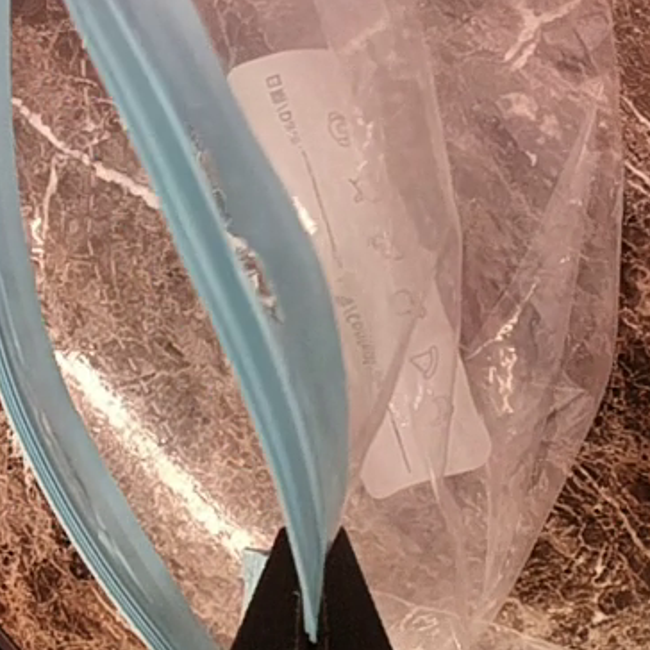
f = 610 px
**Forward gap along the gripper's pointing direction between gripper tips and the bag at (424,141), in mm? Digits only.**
154

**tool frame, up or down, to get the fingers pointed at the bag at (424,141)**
up

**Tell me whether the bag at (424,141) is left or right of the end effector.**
right

